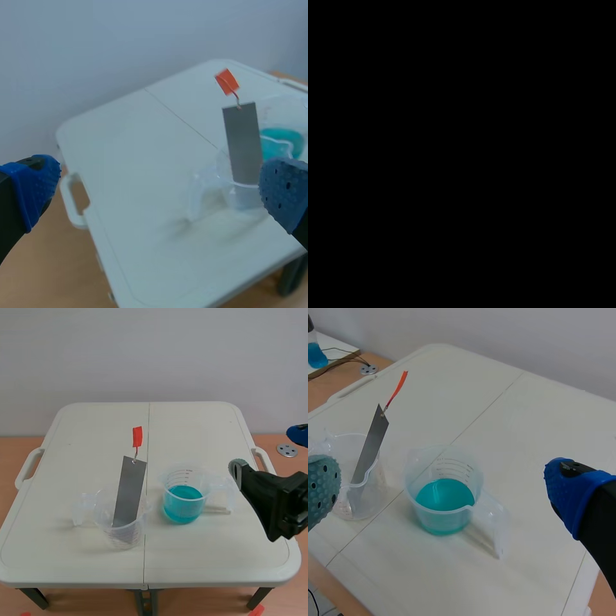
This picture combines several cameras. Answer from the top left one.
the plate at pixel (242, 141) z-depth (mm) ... 360
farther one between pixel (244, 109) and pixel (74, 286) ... pixel (74, 286)
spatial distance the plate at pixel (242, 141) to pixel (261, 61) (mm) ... 870
